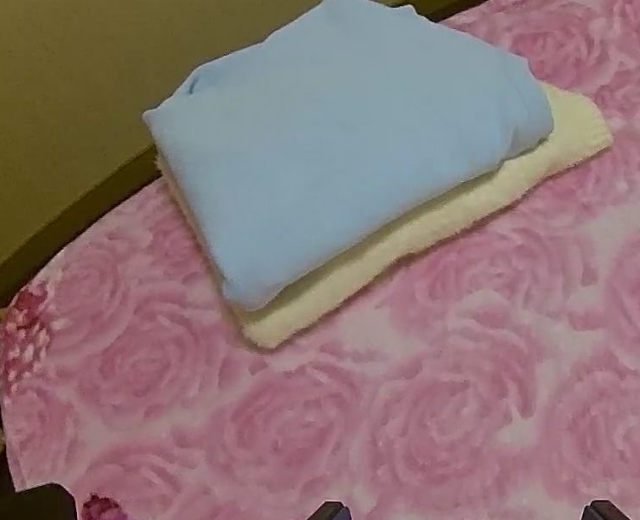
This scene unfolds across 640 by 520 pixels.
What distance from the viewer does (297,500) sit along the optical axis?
42.1 centimetres

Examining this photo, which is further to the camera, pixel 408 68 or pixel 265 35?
pixel 265 35

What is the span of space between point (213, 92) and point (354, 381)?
274mm

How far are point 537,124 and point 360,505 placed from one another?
305 mm

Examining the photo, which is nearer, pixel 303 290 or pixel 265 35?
pixel 303 290

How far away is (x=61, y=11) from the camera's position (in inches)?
47.70

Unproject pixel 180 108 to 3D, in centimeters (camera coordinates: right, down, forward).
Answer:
(-12.5, -13.3, 53.9)

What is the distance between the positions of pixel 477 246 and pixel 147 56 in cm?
112.9

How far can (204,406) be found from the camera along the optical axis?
48.9cm

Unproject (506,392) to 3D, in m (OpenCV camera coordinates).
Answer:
(0.123, 0.087, 0.404)

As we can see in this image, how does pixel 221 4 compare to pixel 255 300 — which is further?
pixel 221 4

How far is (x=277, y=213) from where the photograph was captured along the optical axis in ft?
1.483

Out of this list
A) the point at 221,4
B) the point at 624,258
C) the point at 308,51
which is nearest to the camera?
the point at 624,258

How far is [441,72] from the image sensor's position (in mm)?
489

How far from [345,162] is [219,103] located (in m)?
0.140

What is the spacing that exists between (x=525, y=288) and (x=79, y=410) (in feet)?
1.274

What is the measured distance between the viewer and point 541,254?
46.1cm

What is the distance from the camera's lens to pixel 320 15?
565mm

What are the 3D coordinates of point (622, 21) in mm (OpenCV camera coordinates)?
(292, -258, 572)

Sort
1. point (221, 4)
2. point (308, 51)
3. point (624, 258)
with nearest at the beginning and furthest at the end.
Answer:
point (624, 258)
point (308, 51)
point (221, 4)

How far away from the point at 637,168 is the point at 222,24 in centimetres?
114.9

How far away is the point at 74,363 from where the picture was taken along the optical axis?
0.557 m

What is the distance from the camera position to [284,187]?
0.461 metres
